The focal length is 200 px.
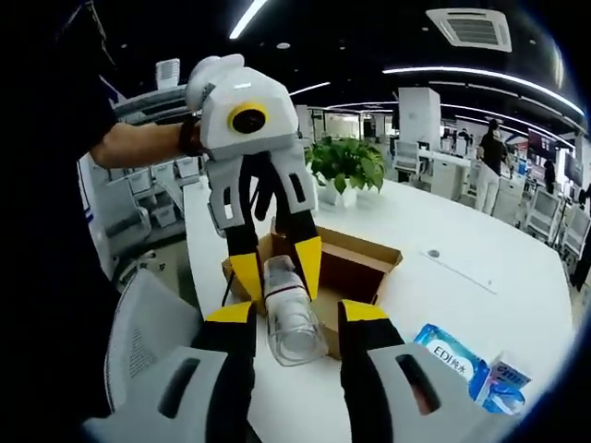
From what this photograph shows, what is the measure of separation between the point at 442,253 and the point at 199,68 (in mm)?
664

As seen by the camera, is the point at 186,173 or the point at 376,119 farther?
the point at 376,119

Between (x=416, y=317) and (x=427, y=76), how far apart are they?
534.7 cm

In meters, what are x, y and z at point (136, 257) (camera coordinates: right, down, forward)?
(-1.768, 0.437, 1.580)

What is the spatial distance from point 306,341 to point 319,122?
650.7 centimetres

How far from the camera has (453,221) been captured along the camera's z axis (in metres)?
0.61

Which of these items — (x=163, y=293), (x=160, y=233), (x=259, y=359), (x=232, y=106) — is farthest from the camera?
(x=160, y=233)

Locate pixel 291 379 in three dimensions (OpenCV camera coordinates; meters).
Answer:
(-0.008, 0.253, 0.227)

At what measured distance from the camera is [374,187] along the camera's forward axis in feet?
3.36

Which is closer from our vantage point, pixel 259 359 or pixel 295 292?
pixel 295 292

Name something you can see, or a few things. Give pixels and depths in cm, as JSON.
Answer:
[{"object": "open cardboard box", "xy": [355, 263], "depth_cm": 35.7}]

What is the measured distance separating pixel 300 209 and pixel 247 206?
0.146 ft

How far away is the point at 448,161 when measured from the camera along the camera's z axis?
219.8 cm

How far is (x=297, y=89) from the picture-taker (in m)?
5.05

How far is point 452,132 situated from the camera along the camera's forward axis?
3.96m

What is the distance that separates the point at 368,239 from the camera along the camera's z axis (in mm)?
575

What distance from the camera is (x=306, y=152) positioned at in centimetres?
76.6

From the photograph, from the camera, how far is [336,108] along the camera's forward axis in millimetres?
5530
